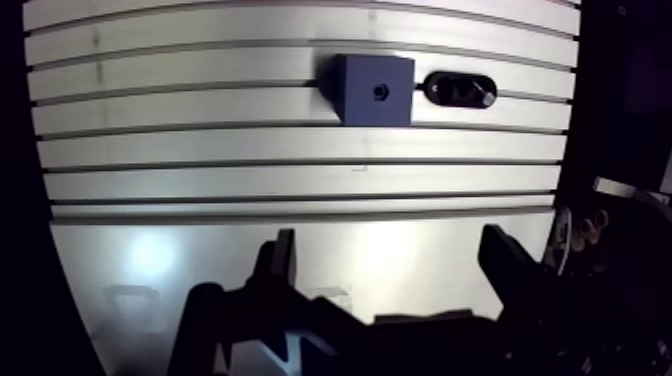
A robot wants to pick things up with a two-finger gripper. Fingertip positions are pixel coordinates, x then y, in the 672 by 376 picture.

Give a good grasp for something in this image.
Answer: [[470, 121], [477, 68]]

